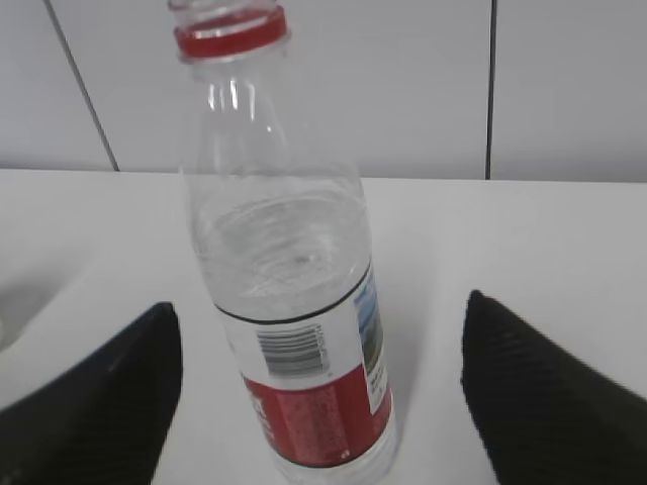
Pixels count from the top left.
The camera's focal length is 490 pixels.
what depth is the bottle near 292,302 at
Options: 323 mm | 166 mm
166 mm
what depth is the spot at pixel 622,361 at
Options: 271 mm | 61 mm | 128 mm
271 mm
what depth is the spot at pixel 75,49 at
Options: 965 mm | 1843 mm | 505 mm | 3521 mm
505 mm
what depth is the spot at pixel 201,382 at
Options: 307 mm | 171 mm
307 mm
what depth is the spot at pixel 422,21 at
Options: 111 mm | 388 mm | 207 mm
388 mm
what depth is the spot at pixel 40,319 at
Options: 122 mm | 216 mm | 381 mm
381 mm
